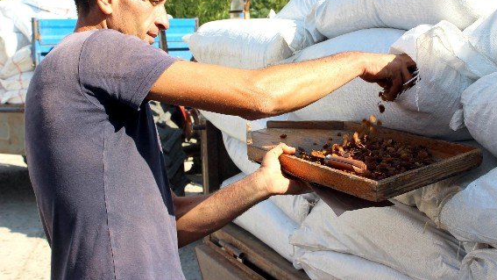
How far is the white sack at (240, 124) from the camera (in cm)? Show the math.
Edges: (199, 110), (288, 116)
Physical span: about 39.2 cm
Span in the image = sqrt((288 - 199)^2 + (116 - 110)^2) = 89 px
Focal length: about 680 px
Distance = focal length * physical span / span in the image = 680 * 39.2 / 89 = 299.5 cm
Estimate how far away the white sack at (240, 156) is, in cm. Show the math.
Edges: (225, 133), (246, 174)
Physical span: about 21.2 cm
Span in the image = sqrt((246 - 225)^2 + (174 - 133)^2) = 46 px
Distance = focal length * physical span / span in the image = 680 * 21.2 / 46 = 313.4 cm
